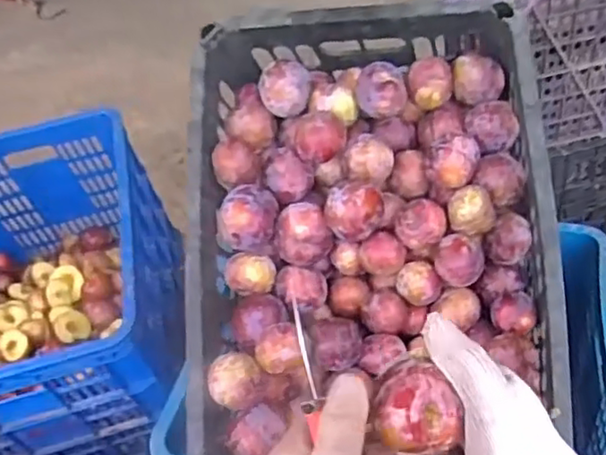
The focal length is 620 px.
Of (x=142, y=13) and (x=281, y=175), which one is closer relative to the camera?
(x=281, y=175)

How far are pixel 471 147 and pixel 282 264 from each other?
230mm

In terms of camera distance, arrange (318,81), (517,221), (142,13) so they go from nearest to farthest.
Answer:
(517,221) < (318,81) < (142,13)

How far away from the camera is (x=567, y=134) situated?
946 millimetres

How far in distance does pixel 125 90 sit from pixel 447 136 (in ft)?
4.014

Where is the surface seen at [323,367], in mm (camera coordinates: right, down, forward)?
(25, 153, 659)

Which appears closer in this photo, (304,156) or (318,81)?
(304,156)

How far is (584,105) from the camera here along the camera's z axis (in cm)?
91.5

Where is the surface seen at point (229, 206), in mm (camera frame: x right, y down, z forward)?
(-69, -18, 655)

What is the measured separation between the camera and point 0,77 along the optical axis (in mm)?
2015

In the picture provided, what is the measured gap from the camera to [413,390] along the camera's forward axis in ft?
1.219

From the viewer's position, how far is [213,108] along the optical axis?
0.717 meters

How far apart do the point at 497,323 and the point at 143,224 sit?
0.671 meters

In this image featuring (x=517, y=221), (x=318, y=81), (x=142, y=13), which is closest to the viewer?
(x=517, y=221)

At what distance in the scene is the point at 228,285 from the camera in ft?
2.162

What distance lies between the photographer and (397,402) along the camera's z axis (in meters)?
0.373

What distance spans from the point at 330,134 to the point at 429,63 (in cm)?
13.1

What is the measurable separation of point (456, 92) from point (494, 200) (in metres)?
0.129

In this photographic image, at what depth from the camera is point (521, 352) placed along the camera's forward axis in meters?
0.572

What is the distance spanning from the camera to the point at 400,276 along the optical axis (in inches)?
25.60

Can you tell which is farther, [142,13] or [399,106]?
[142,13]

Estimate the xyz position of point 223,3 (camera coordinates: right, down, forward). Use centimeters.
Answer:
(-23.1, -70.2, 213.2)

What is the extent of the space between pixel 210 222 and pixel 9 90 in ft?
4.971
